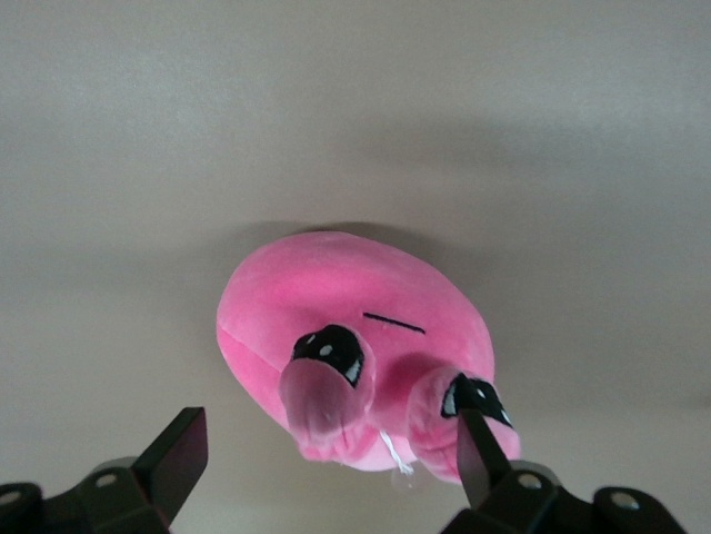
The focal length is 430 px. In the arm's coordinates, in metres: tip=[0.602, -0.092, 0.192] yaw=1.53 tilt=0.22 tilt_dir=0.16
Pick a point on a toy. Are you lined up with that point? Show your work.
Toy: at (351, 339)
Spot straight below the gripper: (332, 425)
Error right in the image ≈ 0.010 m
Error up in the image ≈ 0.021 m
Image right, in the arm's axes = (cos(yaw), sin(yaw)) = (cos(1.53), sin(1.53)) = (0.041, 0.999)
Image up, in the arm's axes = (-sin(yaw), cos(yaw)) = (-0.999, 0.041)
Move = error right × image right + error up × image up = 0.010 × (0.041, 0.999) + 0.021 × (-0.999, 0.041) = (-0.021, 0.011) m
New position = tip + move = (0.602, -0.092) + (-0.021, 0.011) = (0.581, -0.081) m
Distance to move = √((-0.021)² + 0.011²) = 0.024 m
Lined up (within 0.02 m)? 0.024 ≥ 0.02, so no
